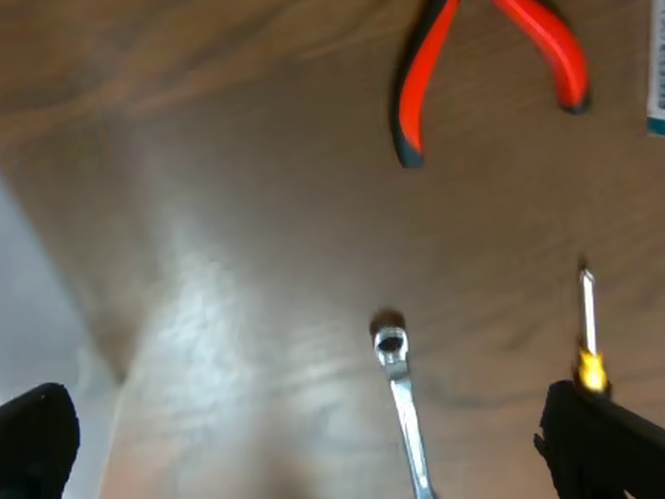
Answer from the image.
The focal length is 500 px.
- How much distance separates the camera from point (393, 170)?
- roughly 230 millimeters
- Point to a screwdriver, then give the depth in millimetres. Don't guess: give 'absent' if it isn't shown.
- (590, 335), 283 millimeters
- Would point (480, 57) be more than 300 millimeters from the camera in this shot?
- no
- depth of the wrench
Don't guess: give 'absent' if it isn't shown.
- roughly 290 millimeters
